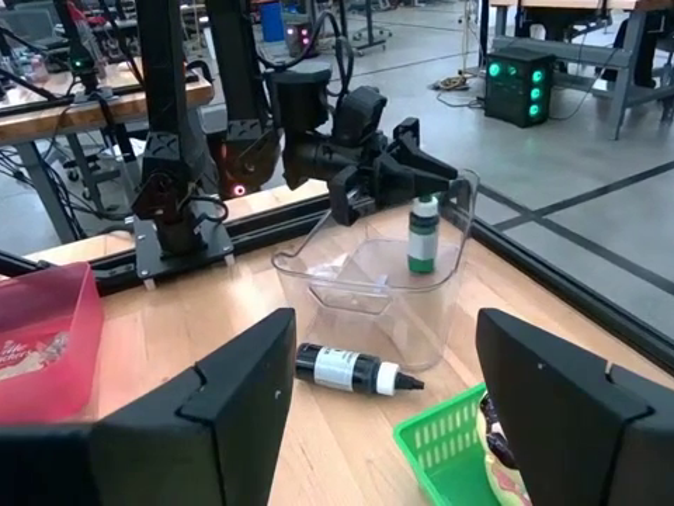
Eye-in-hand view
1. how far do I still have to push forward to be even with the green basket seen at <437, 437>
around 170 millimeters
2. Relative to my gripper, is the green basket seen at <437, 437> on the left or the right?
right
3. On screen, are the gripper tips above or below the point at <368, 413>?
above
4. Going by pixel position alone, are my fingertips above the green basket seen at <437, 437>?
yes
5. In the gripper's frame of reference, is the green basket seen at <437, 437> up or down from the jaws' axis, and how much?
down: 192 millimeters
